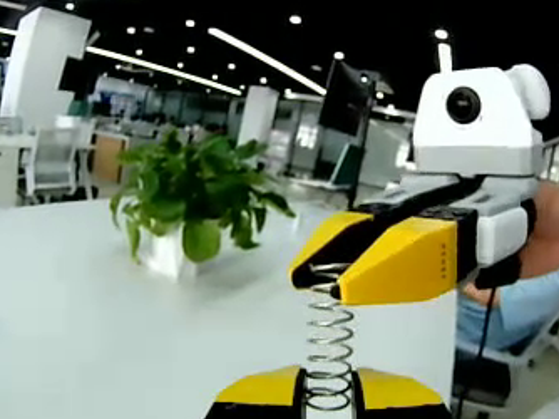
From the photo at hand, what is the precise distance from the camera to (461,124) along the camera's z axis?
0.584 feet

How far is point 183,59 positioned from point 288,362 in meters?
6.632

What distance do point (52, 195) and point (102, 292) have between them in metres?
2.537

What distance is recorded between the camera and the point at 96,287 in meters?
0.581

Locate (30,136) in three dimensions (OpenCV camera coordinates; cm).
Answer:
(-227.2, -65.8, 258.5)

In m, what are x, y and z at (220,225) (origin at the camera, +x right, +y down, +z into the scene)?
(-0.112, 0.029, 0.659)

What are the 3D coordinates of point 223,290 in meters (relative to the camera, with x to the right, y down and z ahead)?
(-0.114, 0.161, 0.690)

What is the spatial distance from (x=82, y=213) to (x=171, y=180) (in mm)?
551

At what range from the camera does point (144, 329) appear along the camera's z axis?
496mm

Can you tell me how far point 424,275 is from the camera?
4.35 inches

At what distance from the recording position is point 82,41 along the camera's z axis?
4.795 m

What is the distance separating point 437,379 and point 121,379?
46.7cm

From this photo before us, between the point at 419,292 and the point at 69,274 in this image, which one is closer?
the point at 419,292

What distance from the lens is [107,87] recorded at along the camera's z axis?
230.80 inches

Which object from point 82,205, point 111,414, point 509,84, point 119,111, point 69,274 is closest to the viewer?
point 509,84

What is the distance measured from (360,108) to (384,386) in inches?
80.03

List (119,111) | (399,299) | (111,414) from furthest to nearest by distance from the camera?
(119,111) > (111,414) > (399,299)

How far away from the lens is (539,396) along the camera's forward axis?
1490 mm

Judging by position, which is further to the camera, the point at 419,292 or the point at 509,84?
the point at 509,84

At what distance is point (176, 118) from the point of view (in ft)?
20.549

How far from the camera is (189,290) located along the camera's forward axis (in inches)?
26.00

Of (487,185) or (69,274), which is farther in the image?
(69,274)

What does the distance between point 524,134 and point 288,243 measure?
37.78 inches
